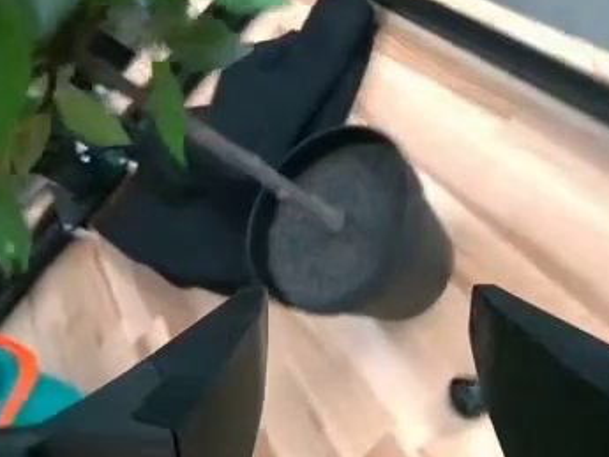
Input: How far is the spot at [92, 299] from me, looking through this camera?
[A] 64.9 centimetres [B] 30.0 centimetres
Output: [A] 64.9 centimetres
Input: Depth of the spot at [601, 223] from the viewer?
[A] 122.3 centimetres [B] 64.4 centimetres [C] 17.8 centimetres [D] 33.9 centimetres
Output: [D] 33.9 centimetres
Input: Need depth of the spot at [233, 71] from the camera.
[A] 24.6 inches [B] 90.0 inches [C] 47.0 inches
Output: [A] 24.6 inches
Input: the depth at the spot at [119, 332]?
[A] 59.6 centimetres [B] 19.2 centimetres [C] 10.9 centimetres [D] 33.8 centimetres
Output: [A] 59.6 centimetres
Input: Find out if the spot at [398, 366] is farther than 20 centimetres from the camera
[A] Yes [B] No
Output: [A] Yes
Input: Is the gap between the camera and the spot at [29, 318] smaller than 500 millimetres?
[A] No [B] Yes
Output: [A] No
